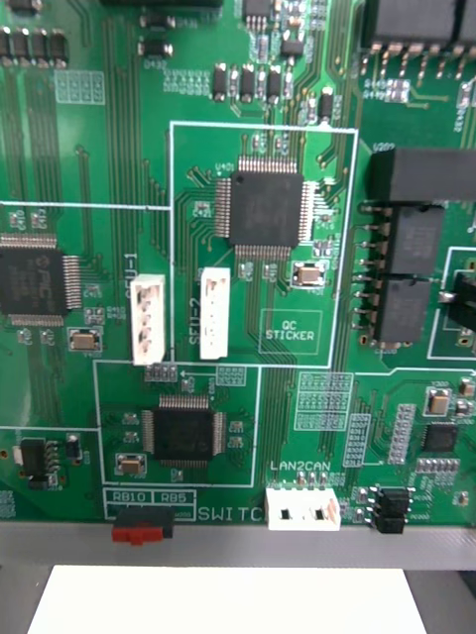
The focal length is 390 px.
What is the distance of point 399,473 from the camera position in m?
0.068

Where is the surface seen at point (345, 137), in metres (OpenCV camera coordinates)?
(0.015, -0.024, 0.051)

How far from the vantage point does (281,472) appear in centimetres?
6.7

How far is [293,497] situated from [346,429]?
16 mm

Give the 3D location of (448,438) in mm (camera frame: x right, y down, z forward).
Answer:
(37, 20, 65)

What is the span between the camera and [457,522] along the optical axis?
0.236 ft

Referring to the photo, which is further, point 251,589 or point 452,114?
point 251,589

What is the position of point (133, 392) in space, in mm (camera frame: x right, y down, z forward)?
(-16, 12, 62)

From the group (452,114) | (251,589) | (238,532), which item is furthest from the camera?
(251,589)

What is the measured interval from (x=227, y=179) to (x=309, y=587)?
304 millimetres

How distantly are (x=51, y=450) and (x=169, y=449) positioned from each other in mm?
20

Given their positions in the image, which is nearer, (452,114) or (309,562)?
(452,114)

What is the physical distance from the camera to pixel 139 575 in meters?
0.260

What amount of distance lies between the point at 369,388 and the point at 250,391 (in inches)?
0.76

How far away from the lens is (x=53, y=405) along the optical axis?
0.063 m

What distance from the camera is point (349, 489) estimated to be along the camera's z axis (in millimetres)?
69

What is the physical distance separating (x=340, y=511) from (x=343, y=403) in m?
0.022

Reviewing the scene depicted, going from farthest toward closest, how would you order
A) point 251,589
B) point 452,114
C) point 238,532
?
point 251,589 > point 238,532 > point 452,114

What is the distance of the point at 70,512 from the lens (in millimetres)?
70

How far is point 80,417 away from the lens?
0.064 m

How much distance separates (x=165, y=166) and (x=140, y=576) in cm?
28.9

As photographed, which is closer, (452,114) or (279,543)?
(452,114)

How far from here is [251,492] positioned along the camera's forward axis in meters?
0.069
